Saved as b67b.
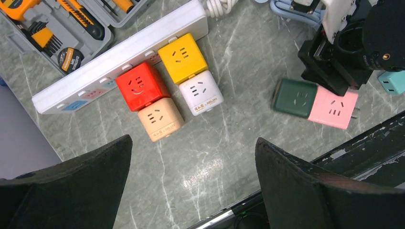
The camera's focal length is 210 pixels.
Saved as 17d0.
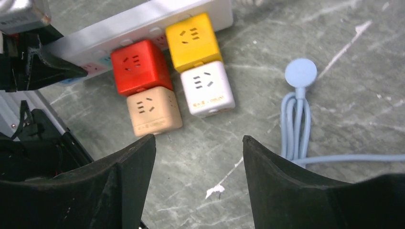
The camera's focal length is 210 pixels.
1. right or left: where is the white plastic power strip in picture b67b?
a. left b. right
a
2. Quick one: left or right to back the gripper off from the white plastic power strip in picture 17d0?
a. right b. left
a
